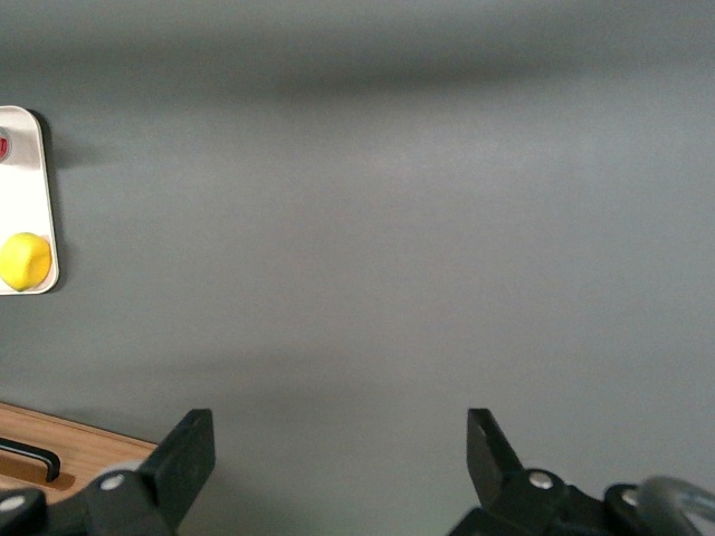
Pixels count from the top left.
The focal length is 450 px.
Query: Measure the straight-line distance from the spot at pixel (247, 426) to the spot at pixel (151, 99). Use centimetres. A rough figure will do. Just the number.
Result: 47
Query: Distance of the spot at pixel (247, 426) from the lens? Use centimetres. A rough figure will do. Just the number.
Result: 66
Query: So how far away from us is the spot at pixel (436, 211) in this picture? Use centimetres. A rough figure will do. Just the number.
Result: 60
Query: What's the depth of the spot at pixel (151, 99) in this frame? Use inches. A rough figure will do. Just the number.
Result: 23
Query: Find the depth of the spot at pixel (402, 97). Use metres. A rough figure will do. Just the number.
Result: 0.58
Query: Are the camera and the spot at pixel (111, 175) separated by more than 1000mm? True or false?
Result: false
